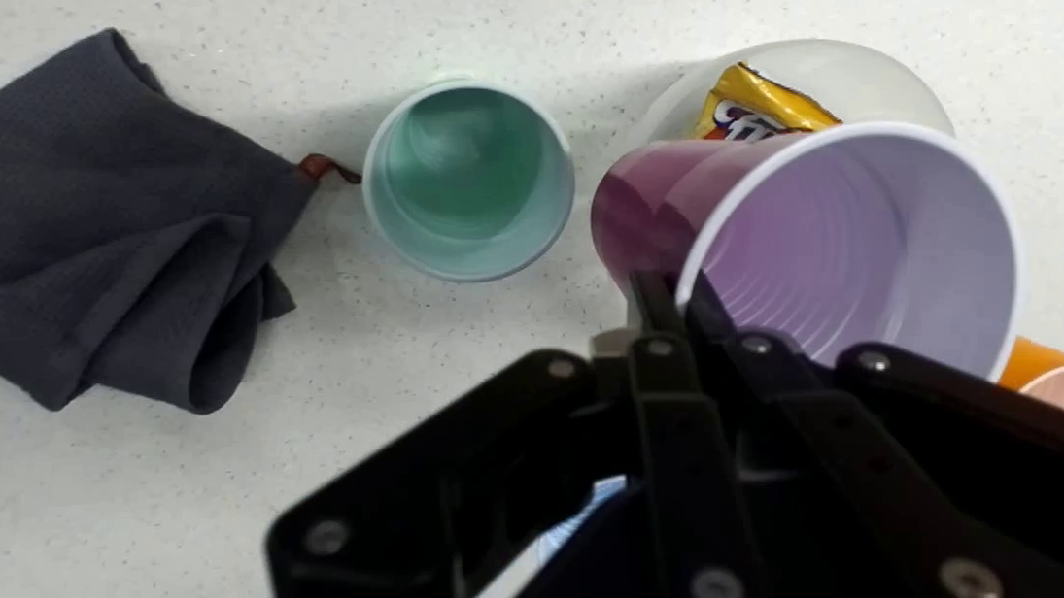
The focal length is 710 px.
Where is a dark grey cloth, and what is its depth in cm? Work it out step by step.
Pixel: (103, 283)
Edges: (8, 379), (195, 114)
Apparent size = sqrt((195 - 8)^2 + (379 - 114)^2) = 324 px
Actual size ≈ 17.6 cm
Distance from the camera = focal length * actual size / apparent size = 710 * 17.6 / 324 = 38.6 cm
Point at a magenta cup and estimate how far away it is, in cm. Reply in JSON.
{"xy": [838, 225], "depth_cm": 22.2}
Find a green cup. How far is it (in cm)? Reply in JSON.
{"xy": [466, 186], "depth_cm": 40.4}
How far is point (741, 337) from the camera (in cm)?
13.1
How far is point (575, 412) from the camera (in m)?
0.12
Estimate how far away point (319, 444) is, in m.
0.48
